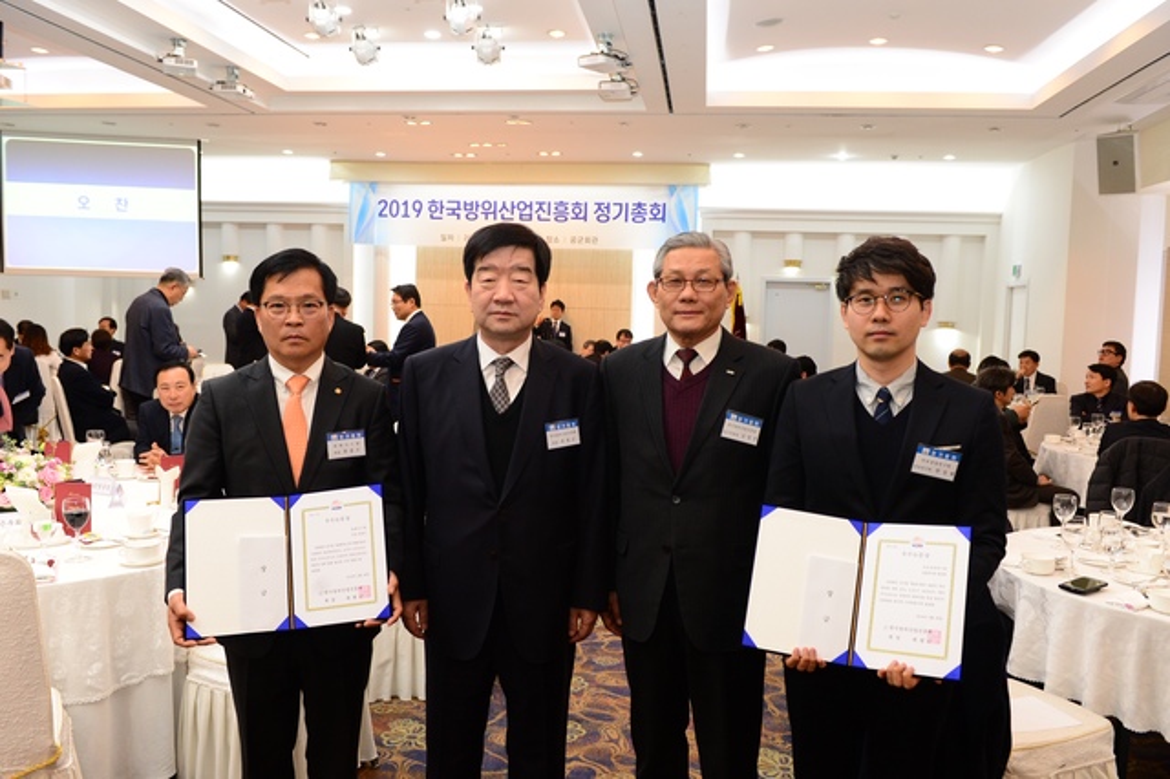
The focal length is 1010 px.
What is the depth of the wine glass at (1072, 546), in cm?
300.6
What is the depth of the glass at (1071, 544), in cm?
300.6
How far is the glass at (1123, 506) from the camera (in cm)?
352.1
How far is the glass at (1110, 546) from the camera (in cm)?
320.0
